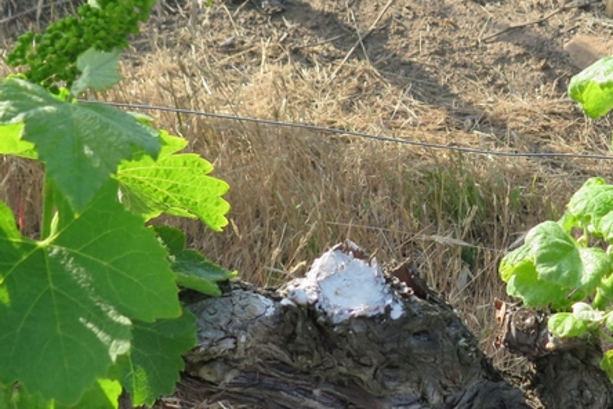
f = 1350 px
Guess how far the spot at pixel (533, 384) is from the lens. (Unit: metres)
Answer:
1.072 metres
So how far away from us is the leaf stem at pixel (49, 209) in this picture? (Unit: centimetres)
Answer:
83.6 centimetres
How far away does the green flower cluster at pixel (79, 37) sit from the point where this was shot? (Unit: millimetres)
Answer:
765 millimetres
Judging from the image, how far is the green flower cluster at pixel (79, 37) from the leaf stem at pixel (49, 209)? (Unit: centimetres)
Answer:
12.6 centimetres
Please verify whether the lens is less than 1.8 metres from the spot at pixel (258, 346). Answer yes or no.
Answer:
yes
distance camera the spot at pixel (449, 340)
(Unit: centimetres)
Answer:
98.7 centimetres
